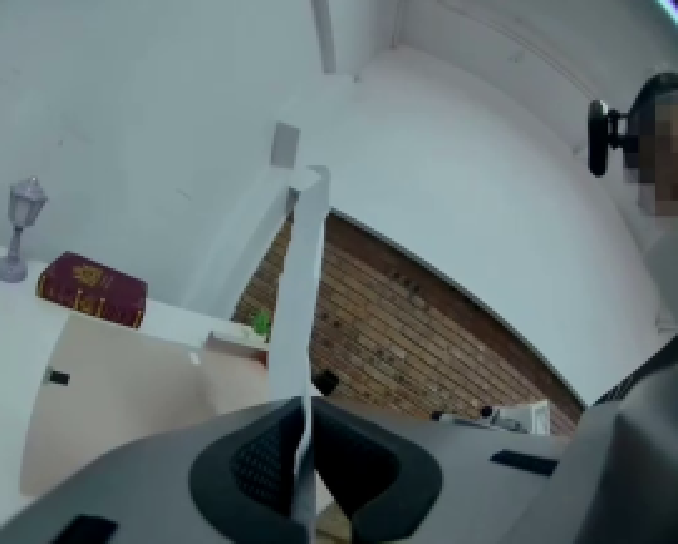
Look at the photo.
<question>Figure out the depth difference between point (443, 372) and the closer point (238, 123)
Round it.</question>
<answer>14 inches</answer>
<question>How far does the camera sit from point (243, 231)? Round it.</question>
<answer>39 inches</answer>
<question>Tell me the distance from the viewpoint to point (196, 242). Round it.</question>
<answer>32 inches</answer>
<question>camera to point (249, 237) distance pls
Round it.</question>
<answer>39 inches</answer>
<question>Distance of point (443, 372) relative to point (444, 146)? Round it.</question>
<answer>49 inches</answer>
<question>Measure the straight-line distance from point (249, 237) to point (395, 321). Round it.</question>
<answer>35 inches</answer>
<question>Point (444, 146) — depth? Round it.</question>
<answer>41 inches</answer>
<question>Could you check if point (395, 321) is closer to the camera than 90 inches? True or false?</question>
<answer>True</answer>
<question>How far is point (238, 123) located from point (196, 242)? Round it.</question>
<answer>22 inches</answer>
